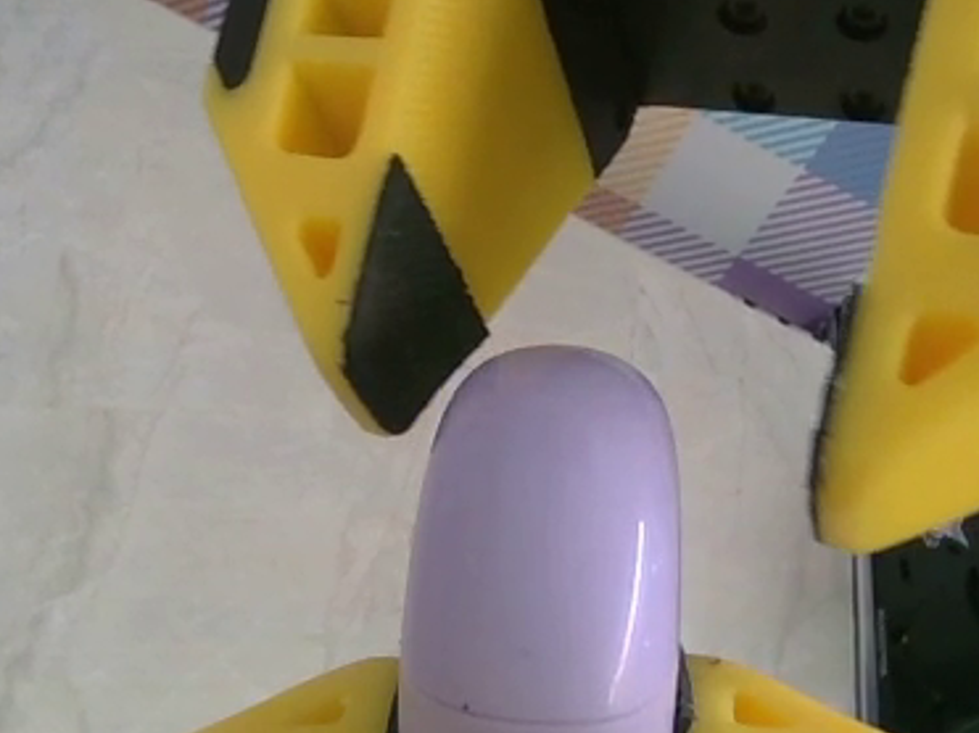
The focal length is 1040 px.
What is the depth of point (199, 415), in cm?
48.2
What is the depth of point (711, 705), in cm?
7.8
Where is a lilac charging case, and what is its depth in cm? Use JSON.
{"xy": [542, 655], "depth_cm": 6.6}
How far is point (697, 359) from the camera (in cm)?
66.8
